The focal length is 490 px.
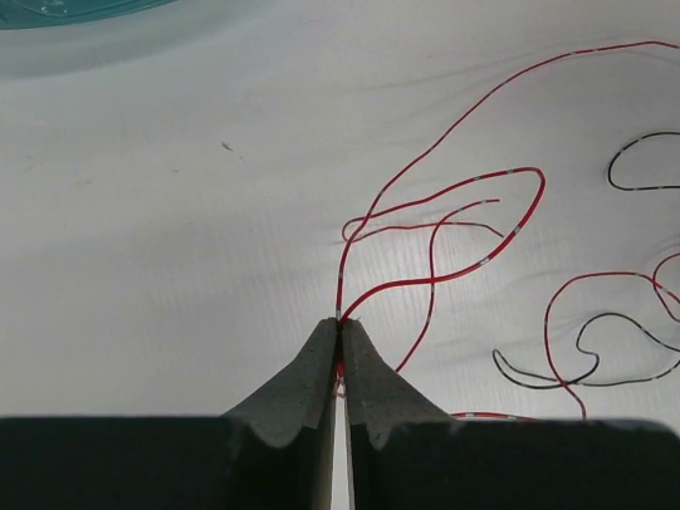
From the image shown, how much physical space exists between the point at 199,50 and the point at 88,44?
6.7cm

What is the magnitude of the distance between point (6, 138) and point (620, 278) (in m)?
0.39

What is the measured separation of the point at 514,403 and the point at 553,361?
0.04 metres

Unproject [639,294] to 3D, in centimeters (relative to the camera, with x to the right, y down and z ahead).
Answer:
(19.1, 2.5, 30.7)

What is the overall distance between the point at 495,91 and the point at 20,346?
0.33 metres

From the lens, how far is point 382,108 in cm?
30.2

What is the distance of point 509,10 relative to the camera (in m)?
0.31

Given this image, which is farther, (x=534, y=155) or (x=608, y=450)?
(x=534, y=155)

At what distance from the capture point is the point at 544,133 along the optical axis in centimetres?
30.7

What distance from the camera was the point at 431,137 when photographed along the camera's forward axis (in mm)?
303

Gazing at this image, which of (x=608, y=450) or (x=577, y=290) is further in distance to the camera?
(x=577, y=290)

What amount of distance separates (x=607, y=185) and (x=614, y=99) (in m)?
0.05

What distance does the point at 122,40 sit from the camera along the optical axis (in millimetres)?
297

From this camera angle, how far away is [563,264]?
30.5 cm

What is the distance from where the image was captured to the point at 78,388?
28.7 cm

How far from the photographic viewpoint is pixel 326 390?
0.292 ft

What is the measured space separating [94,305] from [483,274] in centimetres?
23.8

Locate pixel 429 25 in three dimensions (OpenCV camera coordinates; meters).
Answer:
(0.054, -0.142, 0.305)

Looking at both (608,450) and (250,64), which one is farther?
(250,64)

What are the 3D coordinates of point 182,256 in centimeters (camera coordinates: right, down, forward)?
(-9.7, 0.2, 29.3)

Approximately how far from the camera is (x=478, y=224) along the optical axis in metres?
0.30
